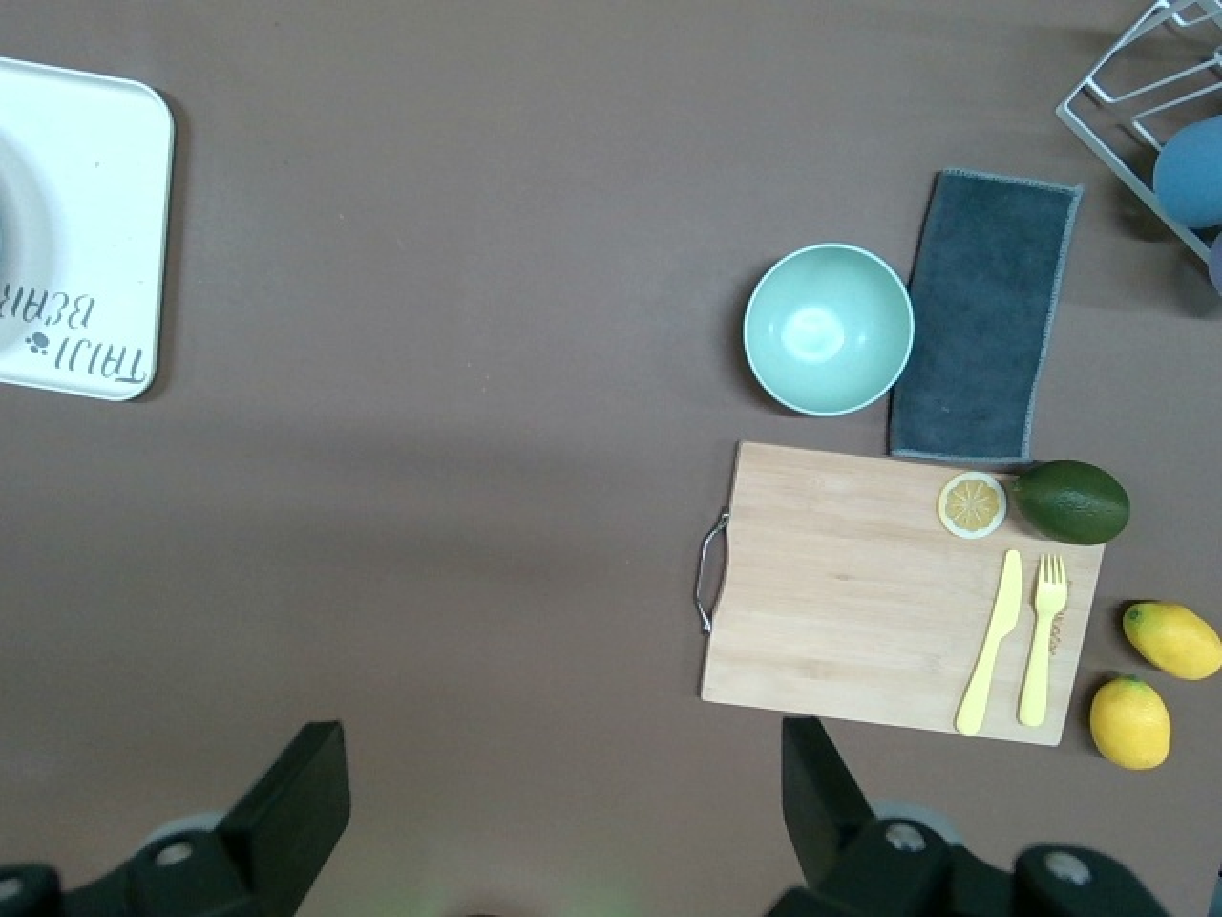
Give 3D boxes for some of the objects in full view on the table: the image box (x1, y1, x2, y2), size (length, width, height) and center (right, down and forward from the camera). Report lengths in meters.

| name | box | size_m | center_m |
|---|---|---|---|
| teal bowl | [745, 243, 915, 416] | [0.132, 0.127, 0.038] | [0.174, -0.104, 0.603] |

